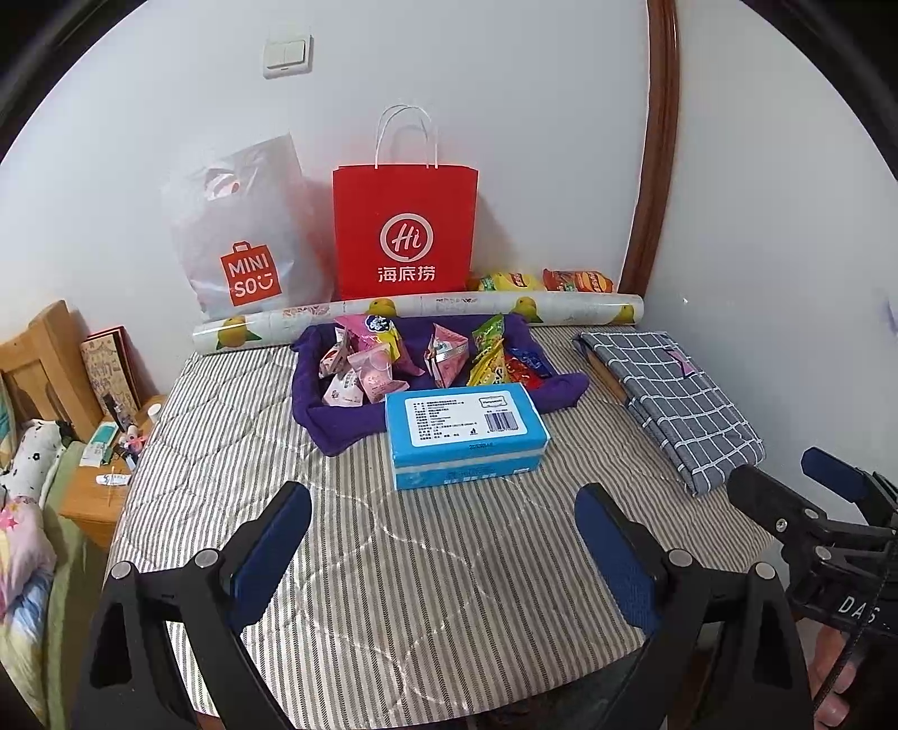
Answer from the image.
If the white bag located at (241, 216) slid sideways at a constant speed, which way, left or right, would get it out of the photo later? right
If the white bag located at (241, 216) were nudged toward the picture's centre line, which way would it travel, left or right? right
